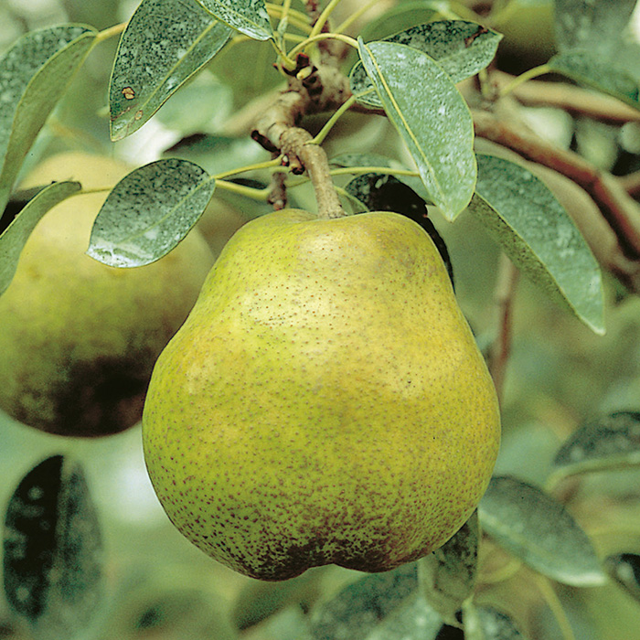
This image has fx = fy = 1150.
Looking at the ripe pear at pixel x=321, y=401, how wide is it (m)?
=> 0.083 m.
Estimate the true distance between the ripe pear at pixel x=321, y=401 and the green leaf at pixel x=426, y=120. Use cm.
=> 7.0 cm.
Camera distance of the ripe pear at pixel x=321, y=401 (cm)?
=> 26.8 cm.
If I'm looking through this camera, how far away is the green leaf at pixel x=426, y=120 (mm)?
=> 267 mm.
